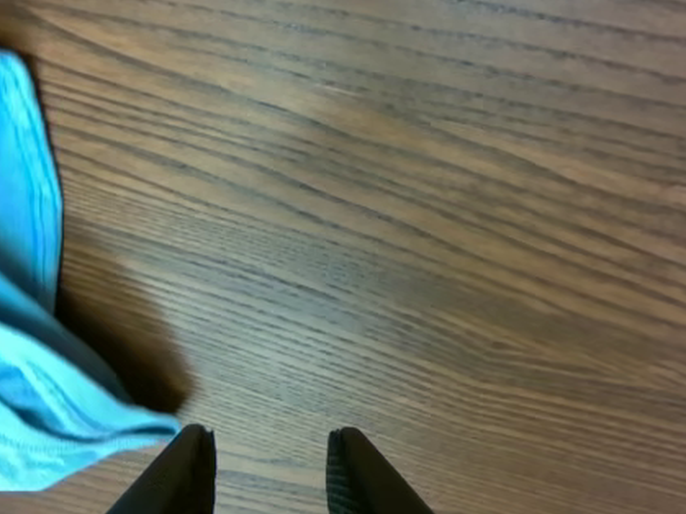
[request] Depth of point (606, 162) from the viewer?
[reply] About 18.5 cm.
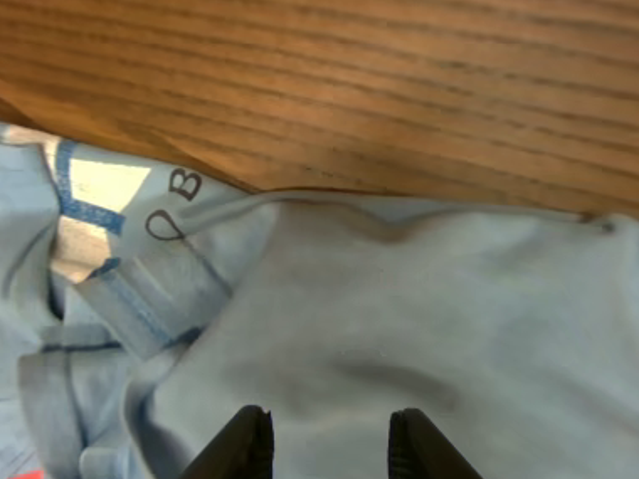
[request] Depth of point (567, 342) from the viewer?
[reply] About 16.9 cm.
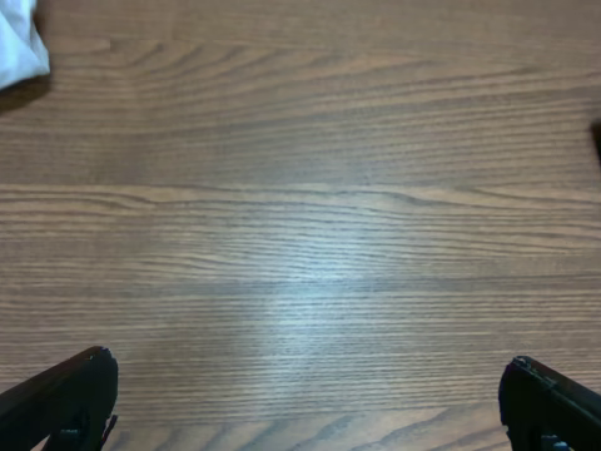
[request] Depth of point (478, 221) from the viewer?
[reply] About 31.9 cm.
